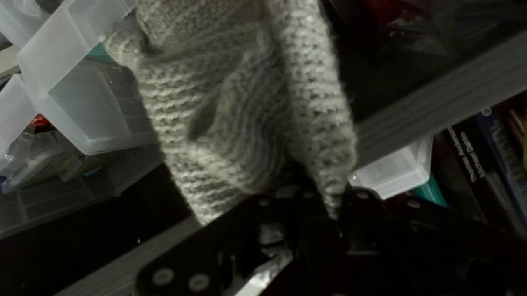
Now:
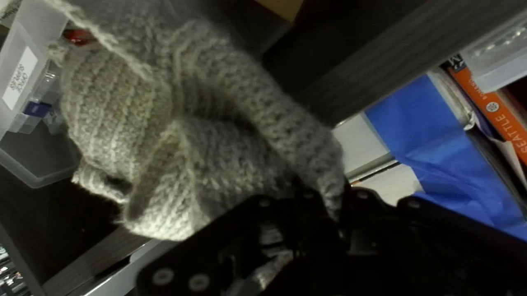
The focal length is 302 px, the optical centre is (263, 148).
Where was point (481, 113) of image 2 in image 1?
hidden
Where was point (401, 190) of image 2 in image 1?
hidden
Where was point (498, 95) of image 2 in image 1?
hidden
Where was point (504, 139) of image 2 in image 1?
hidden
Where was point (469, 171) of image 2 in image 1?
hidden
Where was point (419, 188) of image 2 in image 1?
hidden
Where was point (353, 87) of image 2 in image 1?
hidden
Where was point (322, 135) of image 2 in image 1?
moved
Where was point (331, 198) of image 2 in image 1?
on the gripper
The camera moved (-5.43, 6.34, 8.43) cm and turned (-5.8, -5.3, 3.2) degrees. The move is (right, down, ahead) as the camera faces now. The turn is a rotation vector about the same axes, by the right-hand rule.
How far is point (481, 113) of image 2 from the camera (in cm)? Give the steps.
Same point in image 1: hidden, so can't triangulate
Depth ≈ 23.6 cm
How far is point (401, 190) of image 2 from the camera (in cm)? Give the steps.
Same point in image 1: hidden, so can't triangulate
Depth ≈ 23.4 cm
